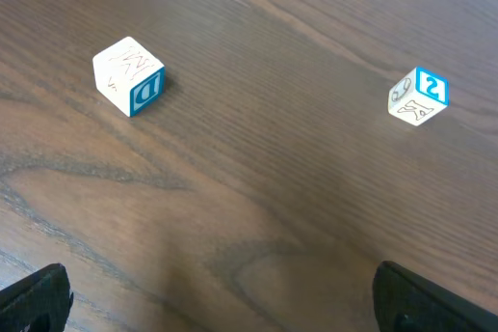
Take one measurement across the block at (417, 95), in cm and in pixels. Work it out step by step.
Physical size: about 3.7 cm
Edges: (403, 79), (434, 114)
Apparent size = sqrt((434 - 403)^2 + (114 - 79)^2) = 47 px
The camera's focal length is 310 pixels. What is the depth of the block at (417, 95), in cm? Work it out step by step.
Distance = focal length * physical size / apparent size = 310 * 3.7 / 47 = 24.4 cm
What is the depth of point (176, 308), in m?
0.16
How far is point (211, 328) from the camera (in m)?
0.16
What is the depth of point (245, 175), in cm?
20.6
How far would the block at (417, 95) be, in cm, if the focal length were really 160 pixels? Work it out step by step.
Distance = focal length * physical size / apparent size = 160 * 3.7 / 47 = 12.6 cm
